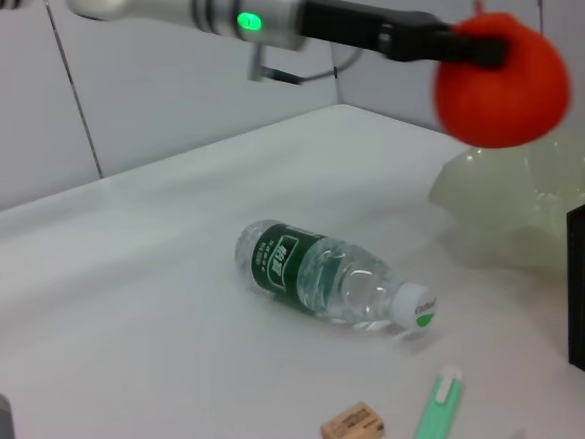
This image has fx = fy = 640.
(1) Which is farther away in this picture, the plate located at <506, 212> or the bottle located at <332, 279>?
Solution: The plate.
